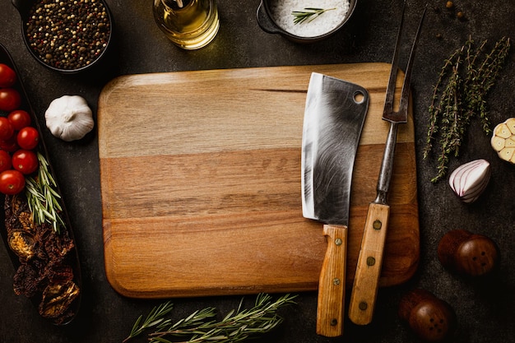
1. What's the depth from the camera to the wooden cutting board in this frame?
78.9 centimetres
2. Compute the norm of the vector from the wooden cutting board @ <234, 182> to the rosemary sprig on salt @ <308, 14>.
21.5 centimetres
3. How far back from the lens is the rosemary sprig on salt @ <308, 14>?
77.2 centimetres
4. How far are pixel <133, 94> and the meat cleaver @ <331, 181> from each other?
25.7 centimetres
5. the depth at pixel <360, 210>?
78.5 centimetres
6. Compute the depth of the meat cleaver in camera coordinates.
77.2 centimetres
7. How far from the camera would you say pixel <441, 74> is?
79.8 centimetres
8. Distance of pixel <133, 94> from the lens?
79.5 centimetres
